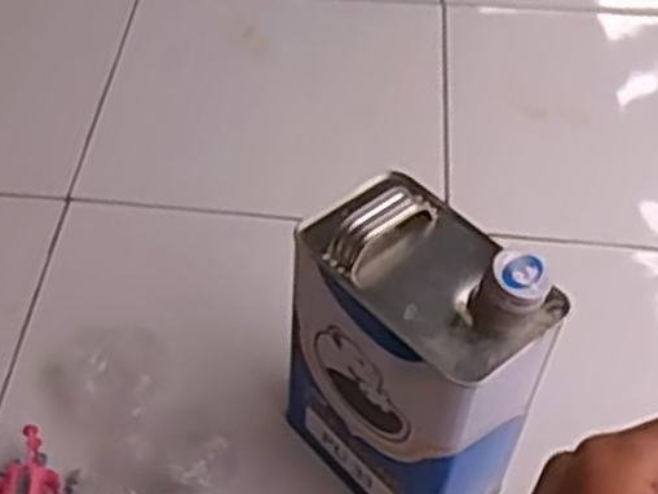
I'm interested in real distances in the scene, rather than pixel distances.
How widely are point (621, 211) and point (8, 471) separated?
65.2cm

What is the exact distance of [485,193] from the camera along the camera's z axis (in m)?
1.021

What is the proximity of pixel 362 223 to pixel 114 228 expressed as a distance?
1.271ft

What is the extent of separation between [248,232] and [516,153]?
311 millimetres

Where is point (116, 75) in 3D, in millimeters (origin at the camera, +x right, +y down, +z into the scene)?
(-251, -202, 1091)

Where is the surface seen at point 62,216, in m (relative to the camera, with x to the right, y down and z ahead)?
(-0.276, -0.031, 0.952)

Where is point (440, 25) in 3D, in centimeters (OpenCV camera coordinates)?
(13.1, -27.0, 117.8)

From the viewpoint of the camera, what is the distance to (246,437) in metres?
0.781

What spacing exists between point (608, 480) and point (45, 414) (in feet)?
2.002

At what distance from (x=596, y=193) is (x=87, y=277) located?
0.530 meters

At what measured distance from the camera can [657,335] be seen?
2.898 ft

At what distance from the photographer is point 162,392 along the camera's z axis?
79.0 cm

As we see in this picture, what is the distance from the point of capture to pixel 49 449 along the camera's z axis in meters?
0.773

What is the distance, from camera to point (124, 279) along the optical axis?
2.993 feet

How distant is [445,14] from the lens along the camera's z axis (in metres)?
1.195

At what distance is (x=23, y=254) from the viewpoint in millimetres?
916

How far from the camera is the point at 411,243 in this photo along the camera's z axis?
67.4 centimetres

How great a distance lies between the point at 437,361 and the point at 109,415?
12.30 inches
